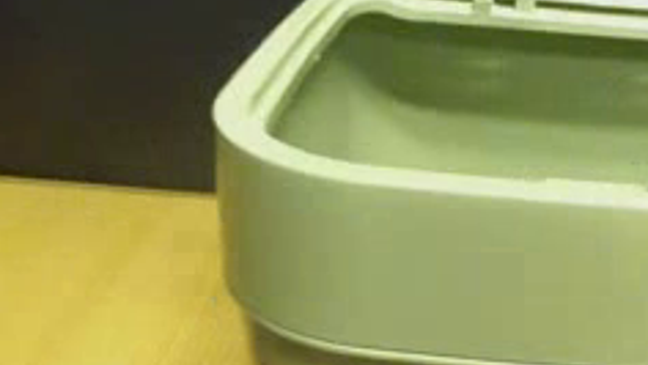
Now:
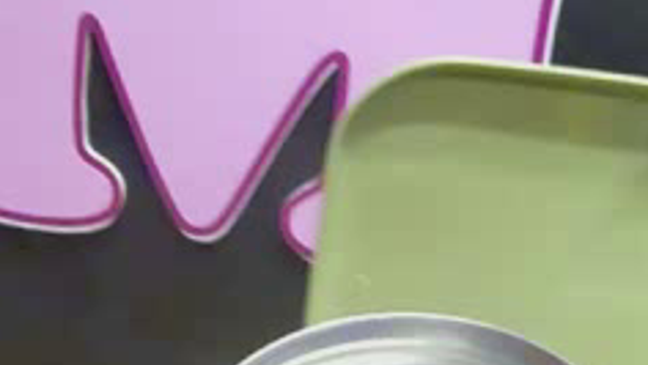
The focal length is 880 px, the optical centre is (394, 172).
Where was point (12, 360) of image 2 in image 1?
[77, 19]
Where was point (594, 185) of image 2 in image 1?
out of view
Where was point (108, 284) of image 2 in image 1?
out of view
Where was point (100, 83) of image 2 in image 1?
out of view
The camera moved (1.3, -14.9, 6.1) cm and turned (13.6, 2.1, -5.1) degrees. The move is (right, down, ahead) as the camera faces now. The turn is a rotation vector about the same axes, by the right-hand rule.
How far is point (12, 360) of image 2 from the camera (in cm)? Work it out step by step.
Same point in image 1: (77, 19)
Lens distortion: too large to triangulate
Depth by eye ≈ 54.9 cm
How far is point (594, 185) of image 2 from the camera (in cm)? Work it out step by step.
Same point in image 1: out of view, so can't triangulate
Depth by eye ≈ 23.4 cm
